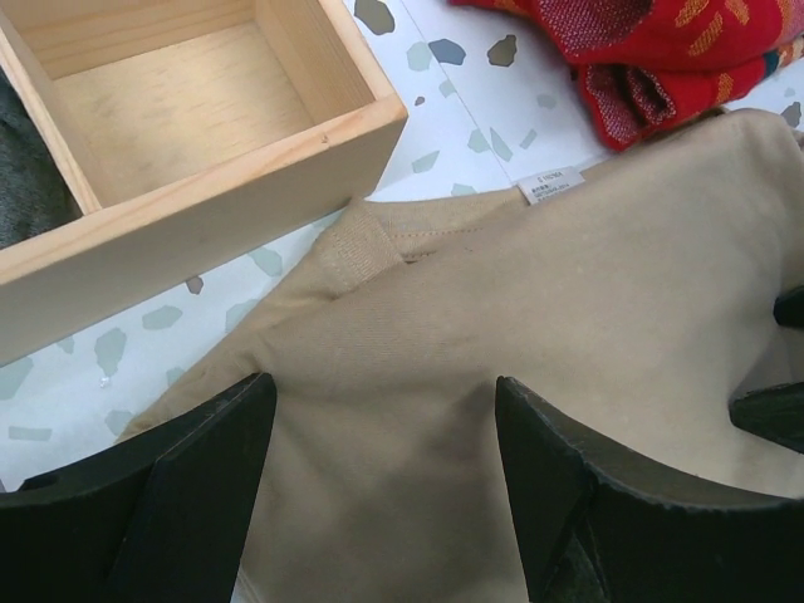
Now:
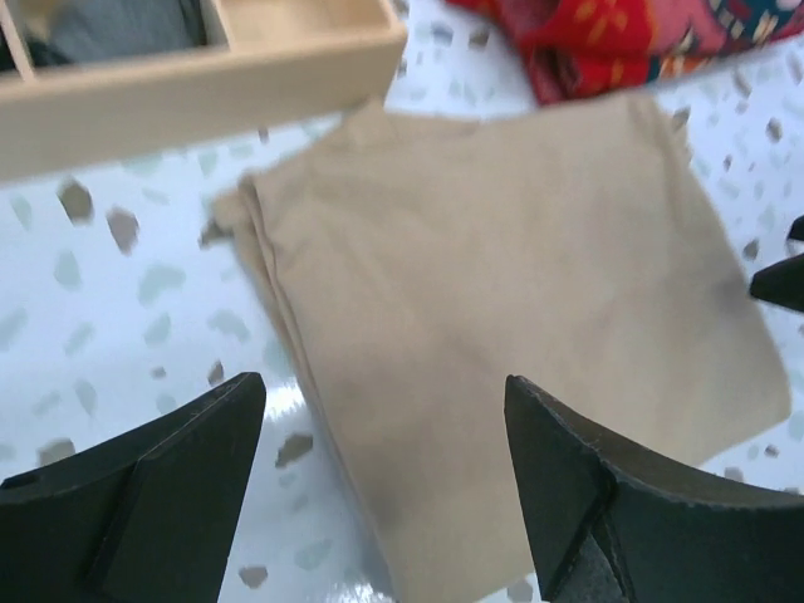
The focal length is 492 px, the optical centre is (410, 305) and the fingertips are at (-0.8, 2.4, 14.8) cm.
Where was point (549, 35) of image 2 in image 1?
[626, 55]
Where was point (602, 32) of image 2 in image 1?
[714, 39]
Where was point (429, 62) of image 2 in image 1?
[434, 102]
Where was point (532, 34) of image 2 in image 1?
[594, 51]
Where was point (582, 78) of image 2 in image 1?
[674, 107]
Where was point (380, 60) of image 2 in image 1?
[364, 149]
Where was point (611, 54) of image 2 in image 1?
[719, 65]
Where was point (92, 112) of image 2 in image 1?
out of view
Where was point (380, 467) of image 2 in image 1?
out of view
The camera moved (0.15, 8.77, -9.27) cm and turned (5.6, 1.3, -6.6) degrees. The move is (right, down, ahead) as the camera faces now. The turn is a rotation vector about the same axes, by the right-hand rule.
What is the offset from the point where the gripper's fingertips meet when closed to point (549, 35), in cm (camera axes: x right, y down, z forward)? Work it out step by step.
Match in image 1: (626, 55)
Lens distortion: small
With the camera's turn undone = (626, 55) rotated by (-5.6, -1.3, 6.6) degrees = (628, 139)
Shift in y = 139 - 35 = 104 px
Pixels from centre = 139 - 305 = -166 px
Depth = (focal length × move down - pixels from centre × move ahead) / shift = (492 × 8.77 - (-166) × (-9.27)) / 104 = (4314.84 - 1538.82) / 104 = 2776.02 / 104 = 26.7 cm
Right of the camera ≈ 7.6 cm
Down from the camera ≈ -14.9 cm
From the fingertips = (right, down, depth) - fingertips = (7.6, -14.9, 26.7) - (-0.8, 2.4, 14.8) = (8.4, -17.3, 11.9) cm
Between the fingers? no
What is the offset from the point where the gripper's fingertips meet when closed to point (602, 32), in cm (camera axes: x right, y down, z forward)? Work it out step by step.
Match in image 1: (714, 39)
Lens distortion: small
With the camera's turn undone = (714, 39) rotated by (-5.6, -1.3, 6.6) degrees = (711, 135)
Shift in x = 711 - 602 = 109 px
Pixels from centre = 711 - 410 = 301 px
Depth = (focal length × move right - pixels from centre × move ahead) / shift = (492 × 0.15 - 301 × (-9.27)) / 109 = (73.8 - (-2790.27)) / 109 = 2864.07 / 109 = 26.3 cm
Right of the camera ≈ 10.4 cm
Down from the camera ≈ -14.9 cm
From the fingertips = (right, down, depth) - fingertips = (10.4, -14.9, 26.3) - (-0.8, 2.4, 14.8) = (11.2, -17.3, 11.5) cm
Between the fingers? no
